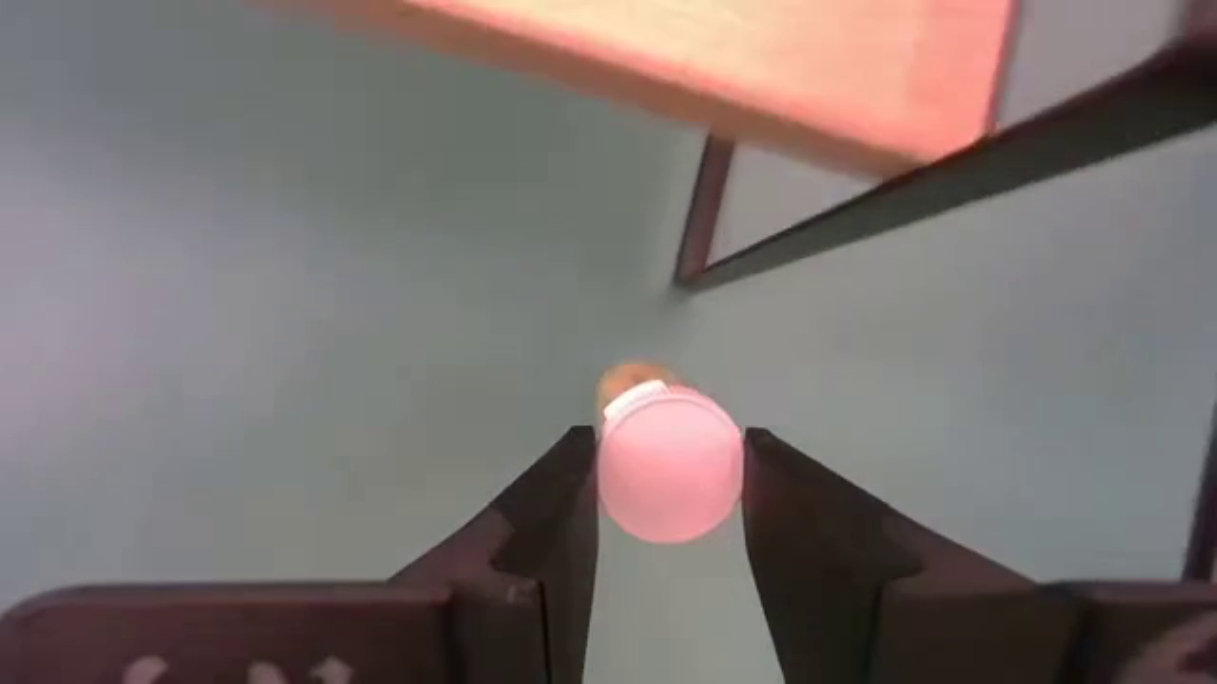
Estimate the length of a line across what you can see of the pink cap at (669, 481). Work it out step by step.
True size ≈ 2.7 cm
Opposite edges: (667, 543), (673, 385)
Apparent size = √((673 − 667)² + (543 − 385)²) = 158 px
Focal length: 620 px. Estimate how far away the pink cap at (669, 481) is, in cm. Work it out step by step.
Distance = focal length × true size ÷ apparent size = 620 × 2.7 ÷ 158 = 10.6 cm
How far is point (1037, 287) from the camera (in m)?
0.239
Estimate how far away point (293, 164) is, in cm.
20.1
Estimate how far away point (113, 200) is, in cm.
19.4
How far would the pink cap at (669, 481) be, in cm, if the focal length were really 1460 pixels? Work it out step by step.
Distance = focal length × true size ÷ apparent size = 1460 × 2.7 ÷ 158 = 24.9 cm
